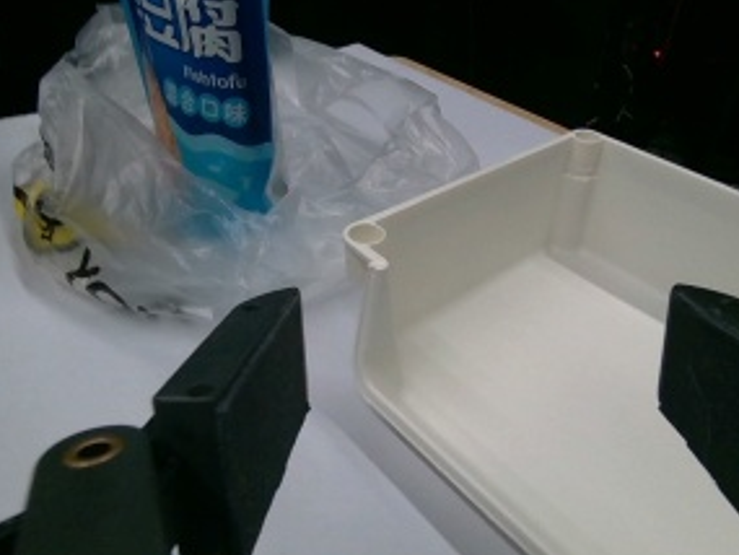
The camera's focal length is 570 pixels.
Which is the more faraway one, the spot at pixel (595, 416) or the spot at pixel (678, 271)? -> spot at pixel (678, 271)
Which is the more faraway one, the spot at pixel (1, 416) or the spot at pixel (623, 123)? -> spot at pixel (623, 123)
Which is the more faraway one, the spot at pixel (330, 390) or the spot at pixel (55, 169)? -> spot at pixel (55, 169)
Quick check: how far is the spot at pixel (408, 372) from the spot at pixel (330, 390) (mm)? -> 41
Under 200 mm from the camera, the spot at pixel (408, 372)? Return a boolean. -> False
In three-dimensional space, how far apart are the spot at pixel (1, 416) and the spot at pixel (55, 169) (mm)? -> 151
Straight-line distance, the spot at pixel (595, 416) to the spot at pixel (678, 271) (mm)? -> 110
